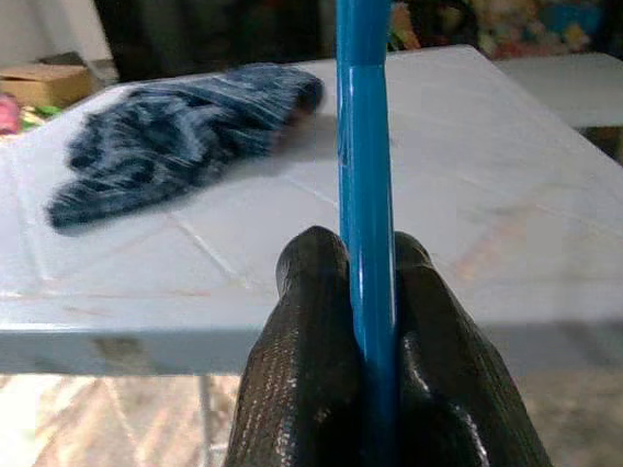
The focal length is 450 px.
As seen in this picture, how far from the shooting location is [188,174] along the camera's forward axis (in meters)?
0.424

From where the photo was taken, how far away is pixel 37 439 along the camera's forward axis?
3.525 feet

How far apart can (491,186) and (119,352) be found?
31.0 centimetres

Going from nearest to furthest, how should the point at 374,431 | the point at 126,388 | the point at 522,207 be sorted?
the point at 374,431 → the point at 522,207 → the point at 126,388

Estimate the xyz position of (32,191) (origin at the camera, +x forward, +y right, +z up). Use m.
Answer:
(0.471, -0.295, 0.044)

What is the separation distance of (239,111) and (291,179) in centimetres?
9.9

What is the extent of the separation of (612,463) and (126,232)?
99.0 cm

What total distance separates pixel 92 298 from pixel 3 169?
35.9 cm

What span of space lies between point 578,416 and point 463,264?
885mm

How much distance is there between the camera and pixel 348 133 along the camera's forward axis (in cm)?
7.6

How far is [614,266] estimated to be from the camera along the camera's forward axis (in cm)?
27.5

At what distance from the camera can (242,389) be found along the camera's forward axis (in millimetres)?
61

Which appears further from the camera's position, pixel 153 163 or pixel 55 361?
pixel 153 163

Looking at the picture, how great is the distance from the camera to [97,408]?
3.692 ft

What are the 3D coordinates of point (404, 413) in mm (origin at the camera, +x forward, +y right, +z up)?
(60, 12, -24)

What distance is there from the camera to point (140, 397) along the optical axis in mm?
1137

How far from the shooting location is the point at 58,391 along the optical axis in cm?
118.5

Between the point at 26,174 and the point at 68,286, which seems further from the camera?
the point at 26,174

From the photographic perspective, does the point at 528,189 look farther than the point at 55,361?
Yes

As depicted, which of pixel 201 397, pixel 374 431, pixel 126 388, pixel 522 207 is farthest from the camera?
pixel 126 388

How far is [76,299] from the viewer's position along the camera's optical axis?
0.298m

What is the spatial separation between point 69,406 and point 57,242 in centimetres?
97.8

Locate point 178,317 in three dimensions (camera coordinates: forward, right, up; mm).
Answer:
(272, -81, -51)
